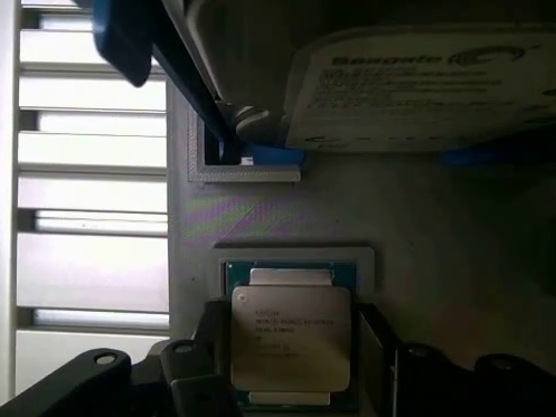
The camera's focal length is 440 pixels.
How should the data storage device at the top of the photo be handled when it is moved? Hold it gently by its sides and avoid dropping or jolting it.
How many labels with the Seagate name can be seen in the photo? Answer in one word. One
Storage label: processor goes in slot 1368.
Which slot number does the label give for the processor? The label gives slot 1368 for the processor.
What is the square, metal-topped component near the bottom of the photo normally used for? Processing instructions in a computer
how far away is the pale square holder located at (293,254) from the camera in this shot
Write numbers in words. Sixteen centimetres.
If I'm looking through this camera, how far away is the cpu located at (289,330)? Write numbers in words. Fifteen centimetres.
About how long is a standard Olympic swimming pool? A standard Olympic swimming pool is 50 metres long.
